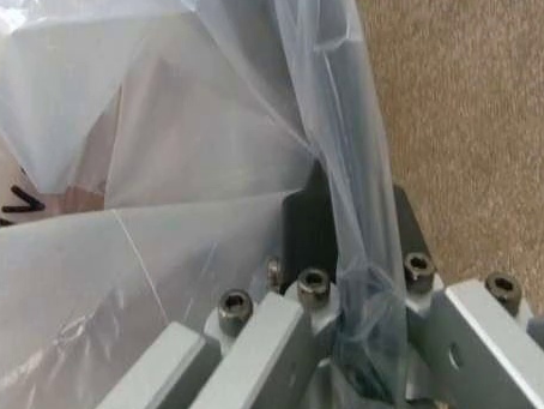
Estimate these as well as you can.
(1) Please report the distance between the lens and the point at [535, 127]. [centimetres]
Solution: The distance from the camera to the point at [535, 127] is 31.7 cm.
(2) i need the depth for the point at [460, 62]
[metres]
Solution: The point at [460, 62] lies at roughly 0.350 m from the camera.
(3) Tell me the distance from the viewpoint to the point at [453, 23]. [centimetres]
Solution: Along the camera's viewing axis, the point at [453, 23] is 35.6 cm out.
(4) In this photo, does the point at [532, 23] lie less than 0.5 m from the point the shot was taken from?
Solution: yes
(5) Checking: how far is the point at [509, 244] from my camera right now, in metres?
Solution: Relative to the camera, the point at [509, 244] sits at a depth of 0.318 m.
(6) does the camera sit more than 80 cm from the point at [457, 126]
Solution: no
